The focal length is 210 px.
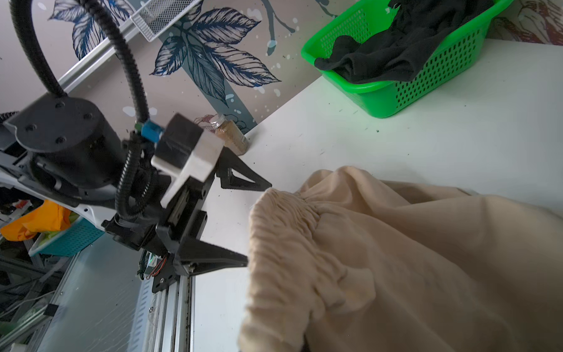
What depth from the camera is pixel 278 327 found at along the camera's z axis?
2.73 inches

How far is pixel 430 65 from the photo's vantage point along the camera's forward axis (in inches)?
13.57

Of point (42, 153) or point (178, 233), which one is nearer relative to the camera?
point (42, 153)

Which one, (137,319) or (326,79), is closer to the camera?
(137,319)

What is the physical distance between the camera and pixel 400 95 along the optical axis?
1.223ft

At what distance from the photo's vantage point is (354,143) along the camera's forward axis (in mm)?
417

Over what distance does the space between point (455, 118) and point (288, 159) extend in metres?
0.301

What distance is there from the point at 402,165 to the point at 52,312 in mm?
984

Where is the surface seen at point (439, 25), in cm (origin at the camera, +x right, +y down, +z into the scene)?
(26.0, -23.3, 35.8)

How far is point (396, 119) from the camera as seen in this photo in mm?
400

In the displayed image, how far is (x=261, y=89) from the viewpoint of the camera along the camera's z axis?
2.267 ft

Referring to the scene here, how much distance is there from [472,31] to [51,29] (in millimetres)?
844

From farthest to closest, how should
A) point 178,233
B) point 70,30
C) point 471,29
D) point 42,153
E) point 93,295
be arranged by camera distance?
point 93,295 > point 70,30 > point 471,29 > point 178,233 > point 42,153

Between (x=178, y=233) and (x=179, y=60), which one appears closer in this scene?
(x=178, y=233)

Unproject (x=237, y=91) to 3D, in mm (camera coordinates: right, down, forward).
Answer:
(-143, -253, 673)

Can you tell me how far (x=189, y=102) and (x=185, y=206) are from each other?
514 mm

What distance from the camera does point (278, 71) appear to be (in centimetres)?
67.5

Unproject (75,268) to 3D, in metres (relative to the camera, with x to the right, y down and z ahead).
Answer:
(-0.723, 0.303, 0.716)

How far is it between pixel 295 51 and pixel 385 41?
0.285 meters

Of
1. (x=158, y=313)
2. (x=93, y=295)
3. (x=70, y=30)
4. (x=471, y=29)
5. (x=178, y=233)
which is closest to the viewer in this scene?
(x=178, y=233)

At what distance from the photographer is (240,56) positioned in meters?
0.625

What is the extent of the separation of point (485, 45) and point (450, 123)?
0.632 feet

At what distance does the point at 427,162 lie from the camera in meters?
0.321
